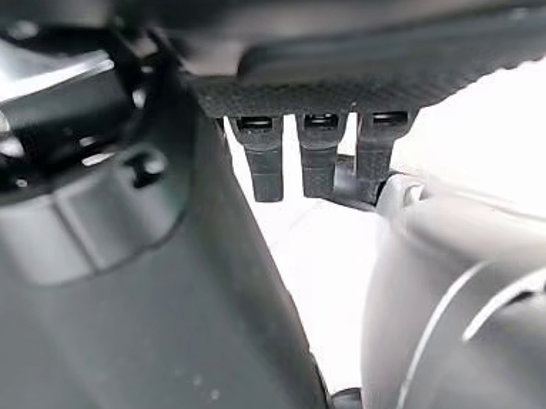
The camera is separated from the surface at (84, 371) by 2.6 in.
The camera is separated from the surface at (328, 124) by 5.0 in.
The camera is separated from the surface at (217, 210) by 2.7 in.
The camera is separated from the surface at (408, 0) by 2.3 in.
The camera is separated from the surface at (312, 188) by 8.2 in.
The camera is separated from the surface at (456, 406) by 3.5 in.
